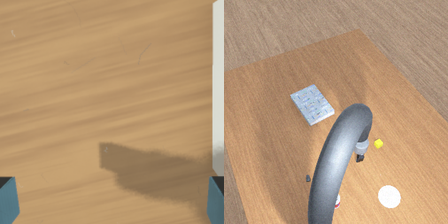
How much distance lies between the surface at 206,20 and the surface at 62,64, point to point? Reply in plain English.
Around 8.4 centimetres.
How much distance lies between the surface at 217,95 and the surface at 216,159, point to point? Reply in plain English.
Around 3.9 centimetres.
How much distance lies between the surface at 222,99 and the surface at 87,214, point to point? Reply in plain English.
Around 11.3 centimetres.
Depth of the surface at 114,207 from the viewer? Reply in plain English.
Its depth is about 15.2 centimetres.
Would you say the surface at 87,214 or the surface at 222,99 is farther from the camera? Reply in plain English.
The surface at 87,214 is deeper.
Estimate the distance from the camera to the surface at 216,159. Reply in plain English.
12.9 centimetres.
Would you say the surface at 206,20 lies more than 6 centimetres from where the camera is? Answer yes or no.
yes
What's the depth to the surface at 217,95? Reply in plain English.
Maybe 12.0 centimetres.
